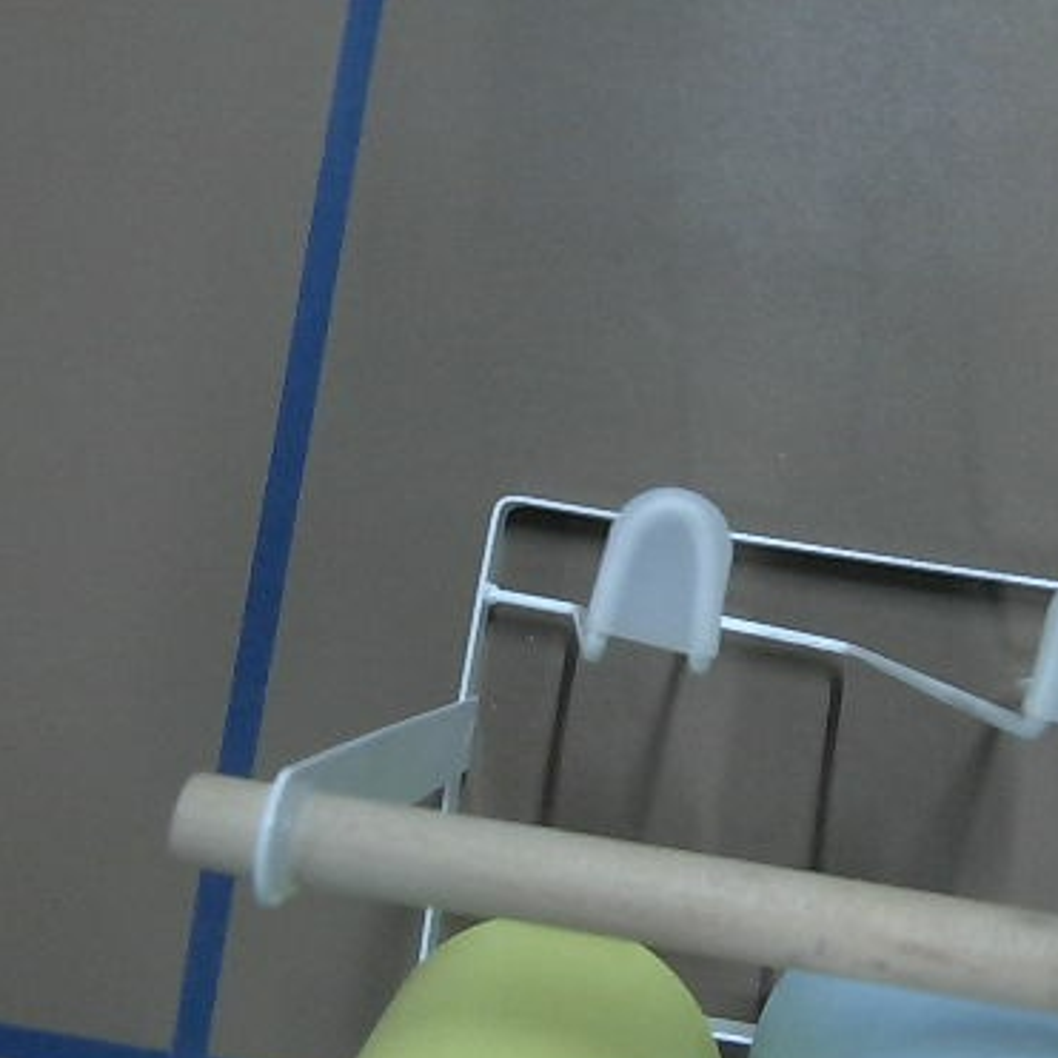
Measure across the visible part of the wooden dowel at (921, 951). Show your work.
Actual size ≈ 1.2 cm
Edge pixels: (916, 983), (931, 893)
Size in pixels = √((931 − 916)² + (983 − 893)²) = 91 px
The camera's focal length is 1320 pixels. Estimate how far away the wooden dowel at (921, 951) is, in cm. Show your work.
Depth = focal length × actual size ÷ size in pixels = 1320 × 1.2 ÷ 91 = 17.4 cm
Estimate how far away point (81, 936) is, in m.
0.361
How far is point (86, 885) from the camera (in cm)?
36.2
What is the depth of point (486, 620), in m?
0.359
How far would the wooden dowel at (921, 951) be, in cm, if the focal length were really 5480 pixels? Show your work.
Depth = focal length × actual size ÷ size in pixels = 5480 × 1.2 ÷ 91 = 72.3 cm
